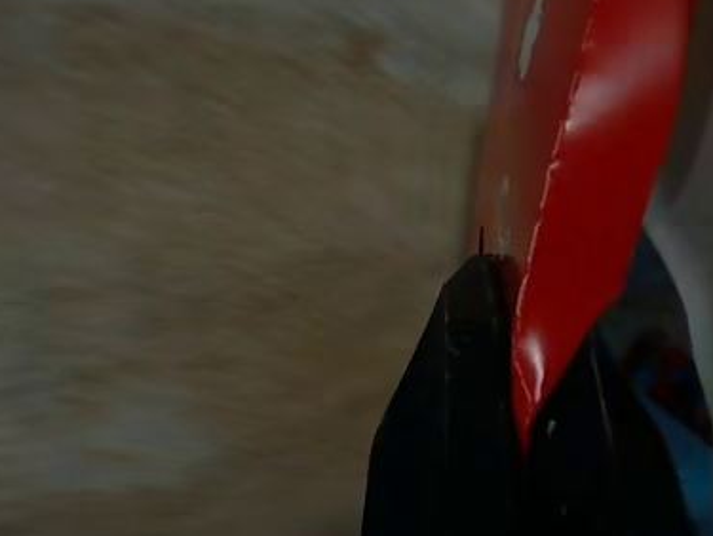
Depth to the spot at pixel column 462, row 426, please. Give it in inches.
I'd estimate 2.7in.
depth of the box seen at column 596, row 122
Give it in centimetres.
7.1cm, roughly.
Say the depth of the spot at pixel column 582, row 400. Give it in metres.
About 0.070m from the camera.
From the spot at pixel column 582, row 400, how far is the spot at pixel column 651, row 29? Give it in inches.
I'd say 1.4in.
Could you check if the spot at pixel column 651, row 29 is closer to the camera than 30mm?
nope
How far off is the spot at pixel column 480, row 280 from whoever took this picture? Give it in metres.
It's 0.080m away.
